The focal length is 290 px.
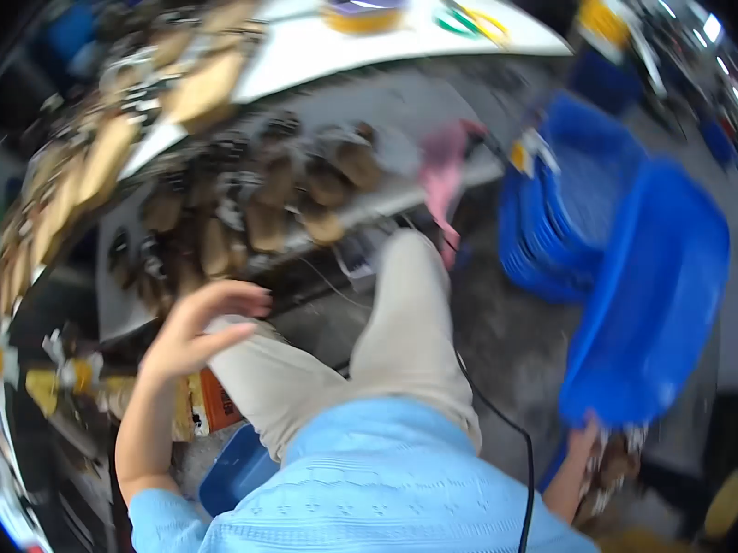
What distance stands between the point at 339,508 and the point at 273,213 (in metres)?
0.542

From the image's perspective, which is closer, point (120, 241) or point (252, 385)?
point (252, 385)

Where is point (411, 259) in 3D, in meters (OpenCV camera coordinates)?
(0.092, -0.038, 0.618)

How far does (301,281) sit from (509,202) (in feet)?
2.461

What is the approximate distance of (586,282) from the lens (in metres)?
0.569

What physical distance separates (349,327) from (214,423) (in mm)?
617

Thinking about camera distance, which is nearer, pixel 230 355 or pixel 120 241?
pixel 230 355

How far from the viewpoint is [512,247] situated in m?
0.817

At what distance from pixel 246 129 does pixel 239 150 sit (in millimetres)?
72

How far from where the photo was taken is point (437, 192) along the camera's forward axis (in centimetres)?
58.8

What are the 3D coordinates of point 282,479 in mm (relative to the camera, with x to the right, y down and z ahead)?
(-80, 187, 204)

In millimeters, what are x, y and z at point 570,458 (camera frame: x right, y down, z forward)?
(401, 358, 370)

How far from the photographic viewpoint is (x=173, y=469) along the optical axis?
33.10 inches

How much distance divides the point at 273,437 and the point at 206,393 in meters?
0.378

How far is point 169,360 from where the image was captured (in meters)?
0.224

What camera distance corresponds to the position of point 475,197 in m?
0.993

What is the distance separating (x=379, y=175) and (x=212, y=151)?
0.442m

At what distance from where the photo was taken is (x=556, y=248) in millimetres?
613

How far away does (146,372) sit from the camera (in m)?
0.217

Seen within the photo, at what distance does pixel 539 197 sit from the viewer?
61.3 centimetres
